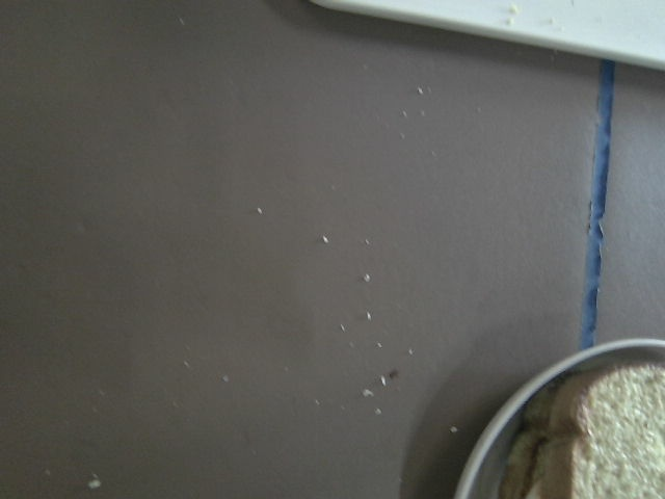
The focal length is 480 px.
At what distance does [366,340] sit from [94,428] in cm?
13.0

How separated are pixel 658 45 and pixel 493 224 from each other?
0.152 m

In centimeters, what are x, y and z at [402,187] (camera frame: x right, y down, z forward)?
(3.5, -3.3, 24.7)

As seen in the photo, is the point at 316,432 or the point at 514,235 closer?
the point at 316,432

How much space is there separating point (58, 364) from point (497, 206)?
225 mm

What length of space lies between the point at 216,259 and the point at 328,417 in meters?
0.094

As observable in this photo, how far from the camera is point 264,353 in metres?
0.229

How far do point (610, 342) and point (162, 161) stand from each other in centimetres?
25.6

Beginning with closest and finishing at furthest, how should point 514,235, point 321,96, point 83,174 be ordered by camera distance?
point 83,174
point 321,96
point 514,235

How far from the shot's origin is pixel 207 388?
22.3cm

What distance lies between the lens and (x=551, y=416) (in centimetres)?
22.2

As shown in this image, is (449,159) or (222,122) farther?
(449,159)

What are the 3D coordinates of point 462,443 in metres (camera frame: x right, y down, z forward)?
(0.067, 0.099, 0.250)

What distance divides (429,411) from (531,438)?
0.164 feet

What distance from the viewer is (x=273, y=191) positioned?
9.15 inches

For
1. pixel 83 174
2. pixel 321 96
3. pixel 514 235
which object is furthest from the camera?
pixel 514 235

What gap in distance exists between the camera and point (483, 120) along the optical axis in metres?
0.257

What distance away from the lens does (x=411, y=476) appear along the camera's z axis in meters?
0.243

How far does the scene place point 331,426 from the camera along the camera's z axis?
0.235 meters

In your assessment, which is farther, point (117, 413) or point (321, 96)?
point (321, 96)

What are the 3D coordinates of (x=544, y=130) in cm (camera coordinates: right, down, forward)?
(11.6, -6.7, 26.5)

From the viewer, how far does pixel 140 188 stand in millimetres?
219

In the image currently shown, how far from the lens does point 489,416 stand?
0.833 feet
